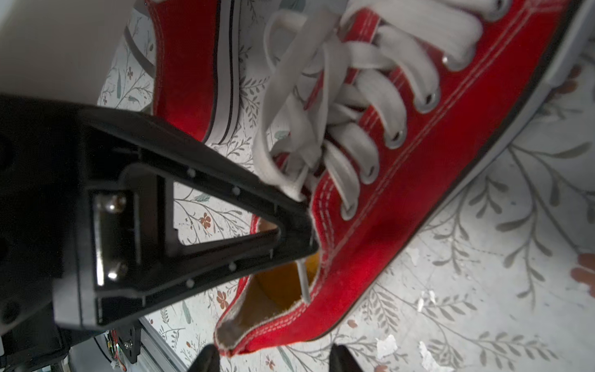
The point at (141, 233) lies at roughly 9.0 centimeters from the camera.
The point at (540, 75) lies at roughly 10.5 centimeters from the camera.
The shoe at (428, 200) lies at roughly 12.0 centimeters from the camera.
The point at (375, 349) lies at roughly 17.4 centimeters from the camera.
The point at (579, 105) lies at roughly 12.0 centimeters from the camera.
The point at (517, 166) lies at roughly 13.1 centimeters from the camera.
